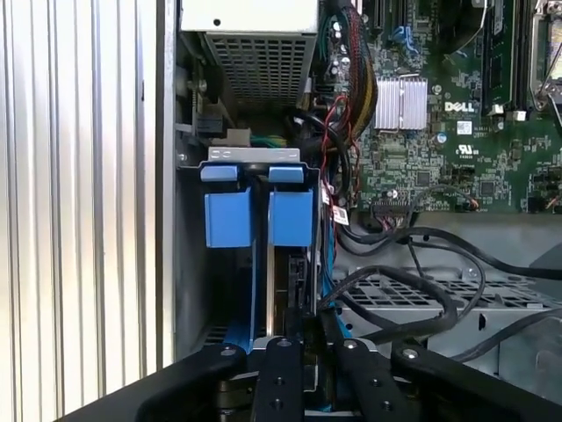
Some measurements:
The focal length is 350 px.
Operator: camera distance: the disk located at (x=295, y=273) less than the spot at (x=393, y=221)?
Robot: Yes.
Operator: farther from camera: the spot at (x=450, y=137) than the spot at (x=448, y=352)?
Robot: Yes.
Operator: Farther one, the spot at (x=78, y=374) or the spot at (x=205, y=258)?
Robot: The spot at (x=78, y=374).
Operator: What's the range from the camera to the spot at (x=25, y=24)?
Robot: Around 31.2 cm.
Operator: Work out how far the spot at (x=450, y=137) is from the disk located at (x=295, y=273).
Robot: Around 21.6 cm.
